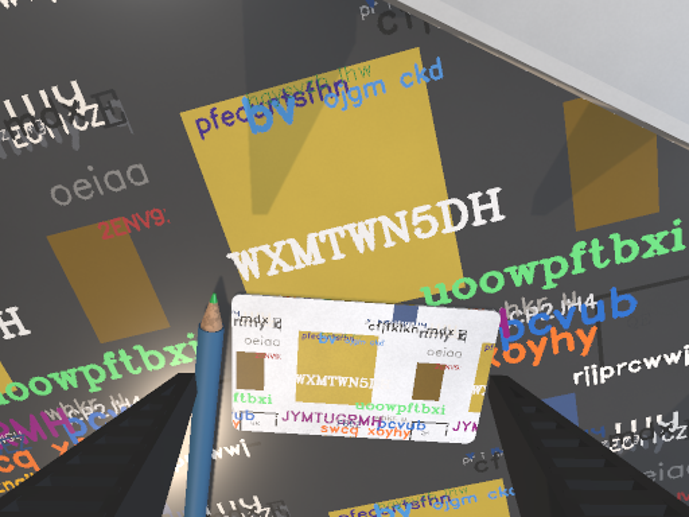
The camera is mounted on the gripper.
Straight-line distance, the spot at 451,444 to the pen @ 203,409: nine centimetres.
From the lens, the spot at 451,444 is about twenty centimetres away.
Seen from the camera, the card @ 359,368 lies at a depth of eighteen centimetres.
